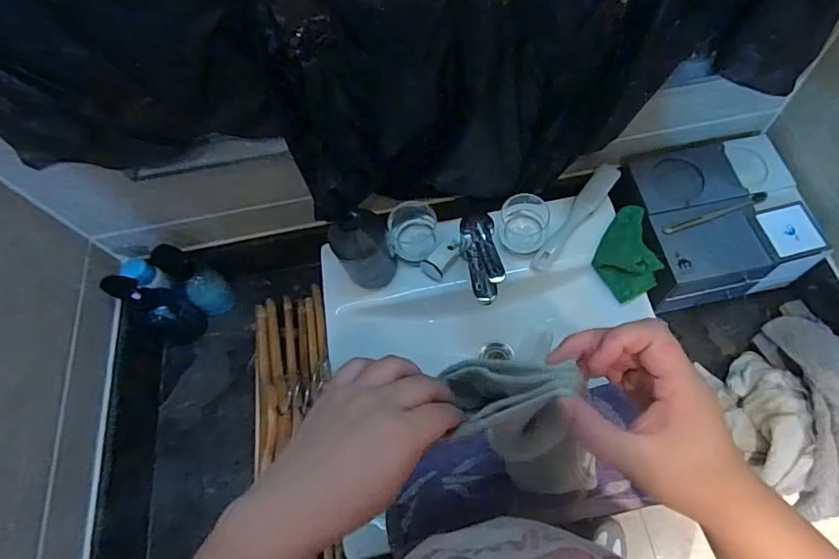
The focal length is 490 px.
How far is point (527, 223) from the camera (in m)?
0.712
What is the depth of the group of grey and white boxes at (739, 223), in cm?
82.0
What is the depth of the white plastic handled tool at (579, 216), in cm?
75.6
